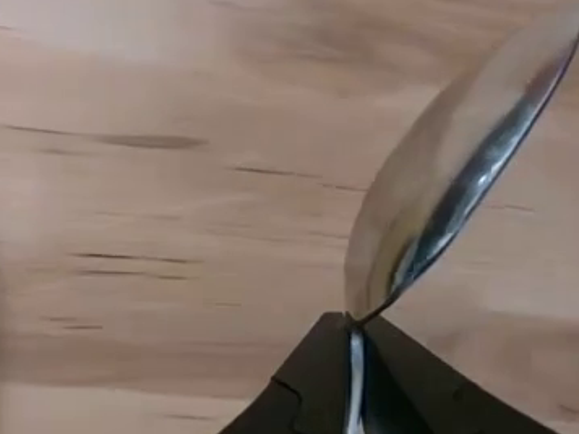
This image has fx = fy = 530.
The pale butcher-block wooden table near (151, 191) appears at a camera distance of 13.7 cm.
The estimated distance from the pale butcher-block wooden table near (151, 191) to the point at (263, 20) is 5.1 cm.
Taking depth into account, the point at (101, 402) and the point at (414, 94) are 12.2 cm apart.
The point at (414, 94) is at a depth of 14.0 cm.
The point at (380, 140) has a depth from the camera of 14.1 cm.
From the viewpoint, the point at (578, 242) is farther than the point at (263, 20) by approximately 2.4 cm.
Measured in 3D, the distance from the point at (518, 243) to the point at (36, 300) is 13.6 cm.
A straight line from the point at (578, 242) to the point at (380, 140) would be 7.0 cm long.
